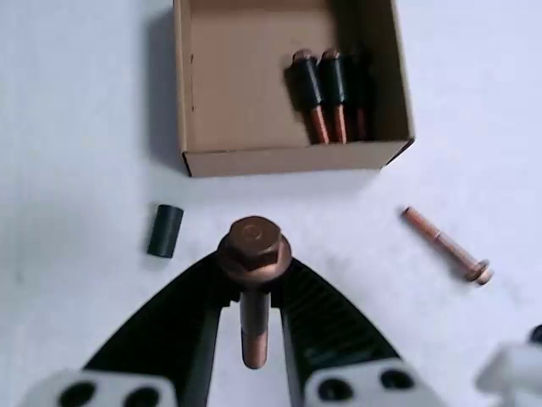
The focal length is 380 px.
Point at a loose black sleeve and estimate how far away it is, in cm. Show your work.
Position in the image: (164, 229)
Edge pixels: (158, 256), (171, 205)
Span in pixels = √((171 - 158)² + (256 - 205)²) = 53 px
True span ≈ 3.9 cm
Depth = focal length · true span / span in pixels = 380 · 3.9 / 53 = 28.0 cm
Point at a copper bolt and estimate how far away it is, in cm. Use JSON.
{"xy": [251, 245], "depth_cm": 11.3}
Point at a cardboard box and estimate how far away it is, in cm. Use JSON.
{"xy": [288, 159], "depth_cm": 28.7}
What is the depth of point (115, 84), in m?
0.317
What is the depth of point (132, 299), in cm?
27.4
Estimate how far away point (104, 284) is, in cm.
27.5
